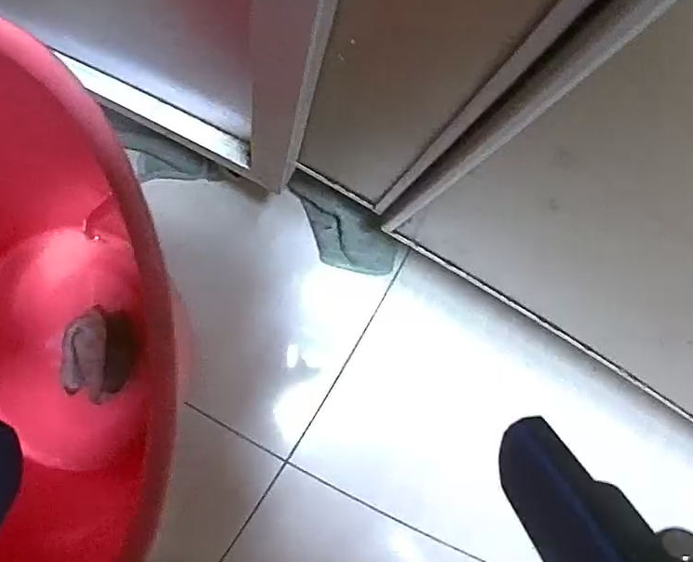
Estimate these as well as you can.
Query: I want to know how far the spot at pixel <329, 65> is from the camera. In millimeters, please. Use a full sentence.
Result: The spot at pixel <329, 65> sits 168mm from the camera.
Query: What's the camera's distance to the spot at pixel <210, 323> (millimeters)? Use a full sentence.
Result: The distance between the lens and the spot at pixel <210, 323> is 310mm.
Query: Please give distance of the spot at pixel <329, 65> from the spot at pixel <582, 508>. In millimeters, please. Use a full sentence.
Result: The estimated distance from the spot at pixel <582, 508> to the spot at pixel <329, 65> is 141mm.
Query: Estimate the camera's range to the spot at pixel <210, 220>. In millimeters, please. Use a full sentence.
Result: The spot at pixel <210, 220> is at a depth of 310mm.
